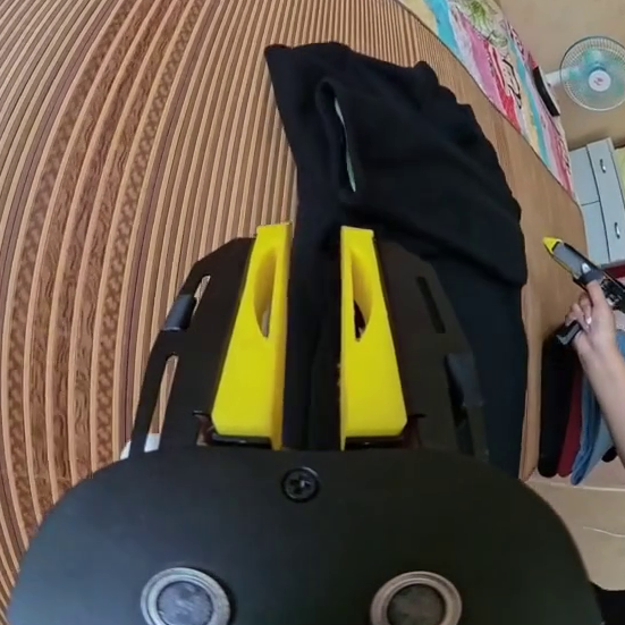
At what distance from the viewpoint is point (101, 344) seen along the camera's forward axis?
12.8 cm

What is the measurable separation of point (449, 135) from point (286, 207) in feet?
0.703

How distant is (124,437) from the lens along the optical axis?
0.136 meters

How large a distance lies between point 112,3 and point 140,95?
0.238 ft

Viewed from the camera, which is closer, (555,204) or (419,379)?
(419,379)

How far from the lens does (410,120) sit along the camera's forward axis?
22.6 centimetres

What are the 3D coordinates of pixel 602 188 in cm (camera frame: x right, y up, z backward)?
(162.2, 57.1, -122.3)

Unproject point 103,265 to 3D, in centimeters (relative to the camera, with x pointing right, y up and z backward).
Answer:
(-9.5, 1.7, -12.7)

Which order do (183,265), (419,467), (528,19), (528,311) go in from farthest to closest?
(528,19), (528,311), (183,265), (419,467)

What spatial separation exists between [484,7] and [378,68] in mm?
650

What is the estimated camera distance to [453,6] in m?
0.408

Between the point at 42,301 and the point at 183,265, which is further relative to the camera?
the point at 183,265

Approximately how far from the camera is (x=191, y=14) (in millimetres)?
133

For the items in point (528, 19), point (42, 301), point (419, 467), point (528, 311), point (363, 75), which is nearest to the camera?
point (419, 467)

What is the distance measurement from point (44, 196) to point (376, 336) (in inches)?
5.88

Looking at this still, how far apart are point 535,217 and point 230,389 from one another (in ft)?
2.204

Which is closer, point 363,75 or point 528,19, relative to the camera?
point 363,75

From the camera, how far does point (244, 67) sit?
6.30 inches

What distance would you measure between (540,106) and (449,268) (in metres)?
0.952

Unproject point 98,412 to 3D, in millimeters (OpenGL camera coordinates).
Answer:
(-97, -51, -127)

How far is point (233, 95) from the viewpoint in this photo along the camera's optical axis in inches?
6.20

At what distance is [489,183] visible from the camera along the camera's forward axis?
320 millimetres

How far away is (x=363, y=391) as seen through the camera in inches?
2.92
